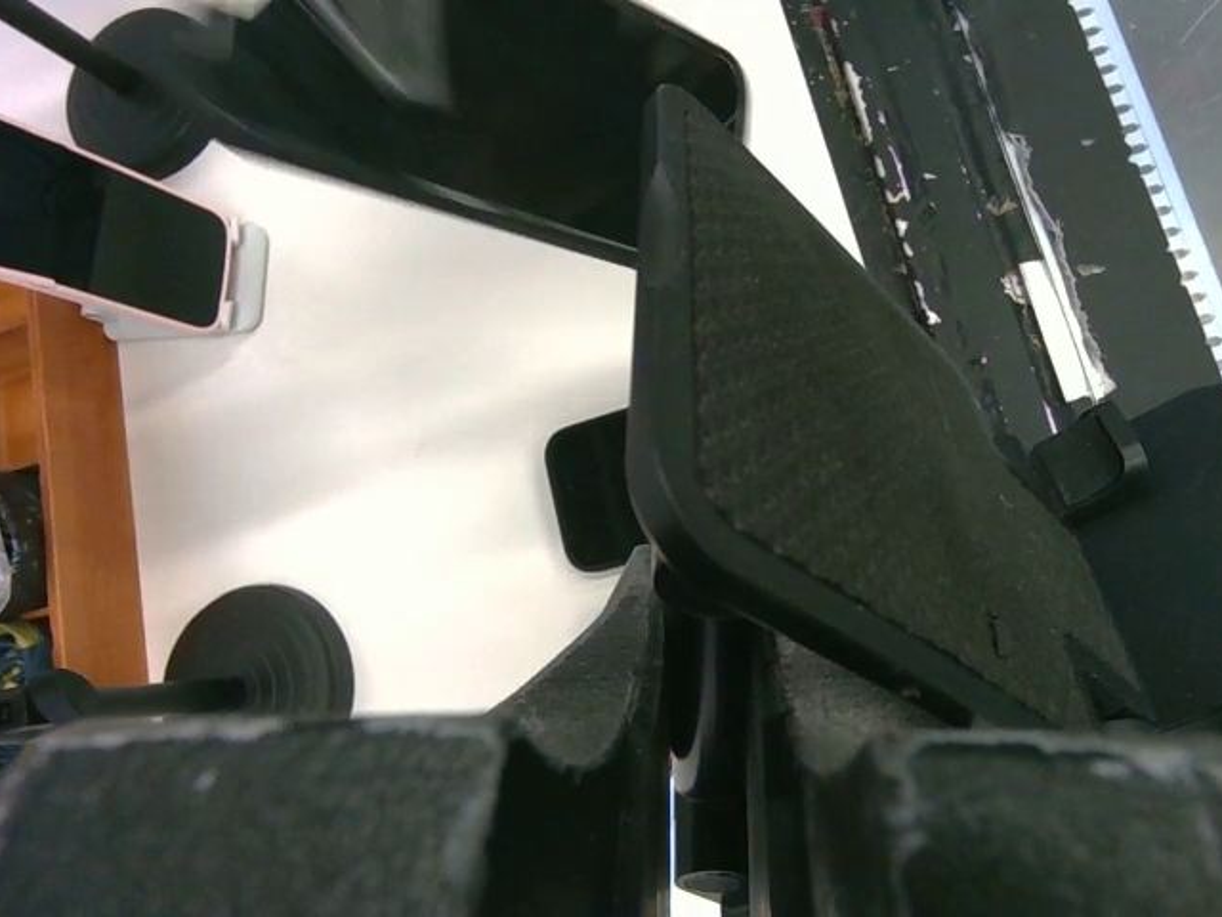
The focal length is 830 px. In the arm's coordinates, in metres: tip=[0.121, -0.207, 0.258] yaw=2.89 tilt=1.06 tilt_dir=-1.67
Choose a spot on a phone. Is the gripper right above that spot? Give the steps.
Phone: pixel (29, 214)
Going straight down, the gripper lands at: (858, 580)
Gap right in the picture ≈ -0.369 m
Gap up in the picture ≈ 0.174 m
Picture right, in the arm's axes = (cos(yaw), sin(yaw)) = (cos(2.89), sin(2.89)) = (-0.969, 0.249)
Picture up, in the arm's axes = (-sin(yaw), cos(yaw)) = (-0.249, -0.969)
Move = gap right × picture right + gap up × picture up = -0.369 × (-0.969, 0.249) + 0.174 × (-0.249, -0.969) = (0.314, -0.260) m
Target = tip + move = (0.121, -0.207) + (0.314, -0.260) = (0.435, -0.467) m
Length of the move = √(0.314² + (-0.260)²) = 0.408 m
Lined up (within 0.02 m)? 0.408 ≥ 0.02, so no
